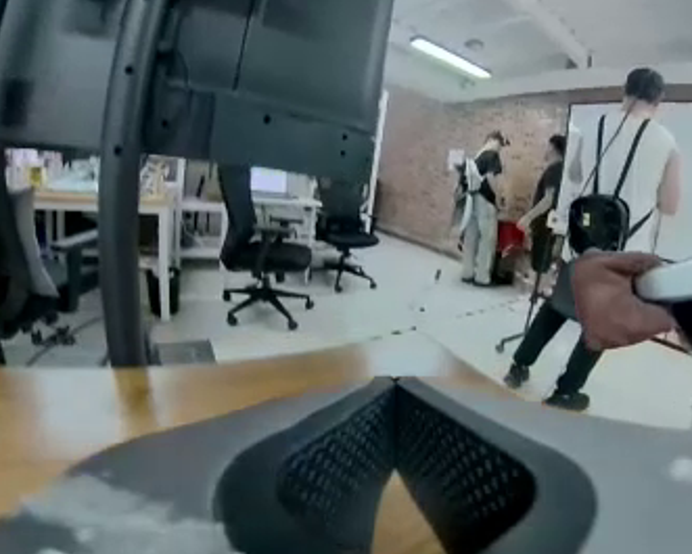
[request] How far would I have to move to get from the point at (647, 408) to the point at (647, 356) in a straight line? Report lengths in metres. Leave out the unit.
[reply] 0.79
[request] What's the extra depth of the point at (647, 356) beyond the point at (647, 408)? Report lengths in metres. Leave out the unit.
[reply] 0.50
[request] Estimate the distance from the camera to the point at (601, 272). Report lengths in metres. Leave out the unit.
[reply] 0.19
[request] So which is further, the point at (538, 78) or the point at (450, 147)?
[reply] point at (450, 147)
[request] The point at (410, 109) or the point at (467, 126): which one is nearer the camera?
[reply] point at (467, 126)
